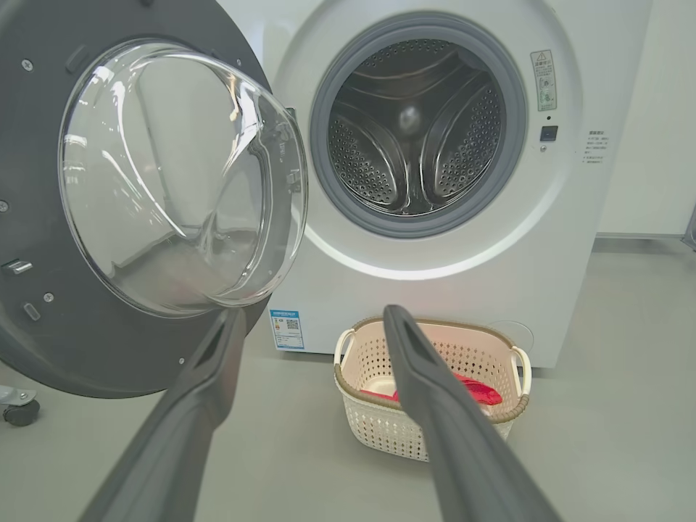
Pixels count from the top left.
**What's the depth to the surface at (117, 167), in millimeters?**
274mm or so.

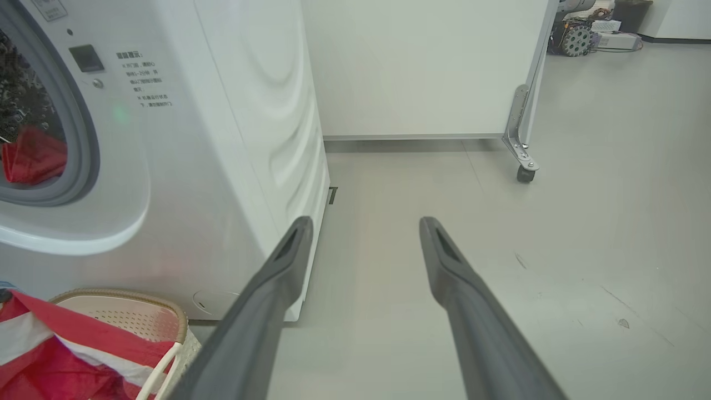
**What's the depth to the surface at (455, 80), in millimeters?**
802mm or so.

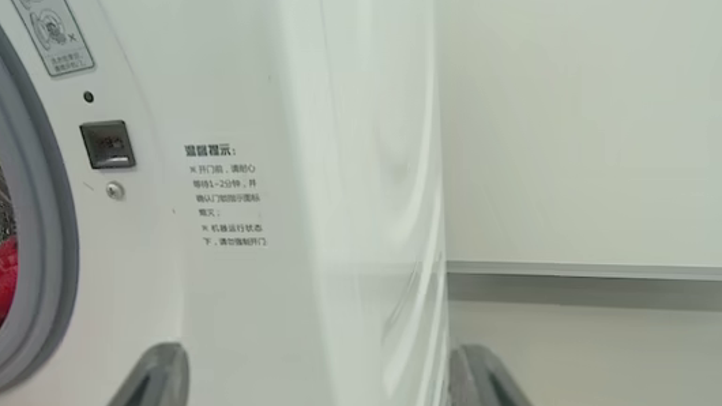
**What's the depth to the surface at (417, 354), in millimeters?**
585mm or so.

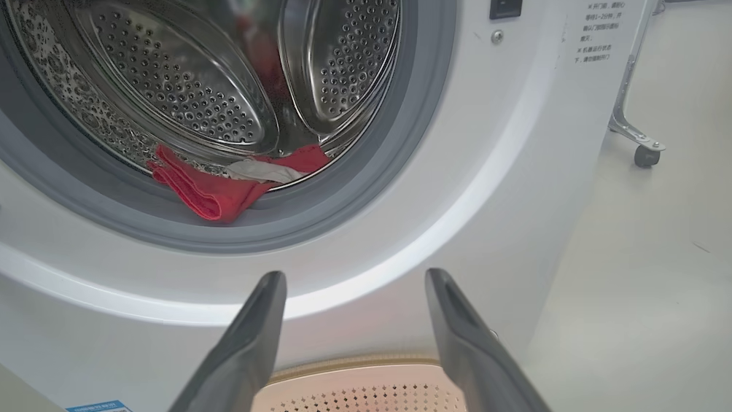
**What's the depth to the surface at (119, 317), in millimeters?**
318mm or so.

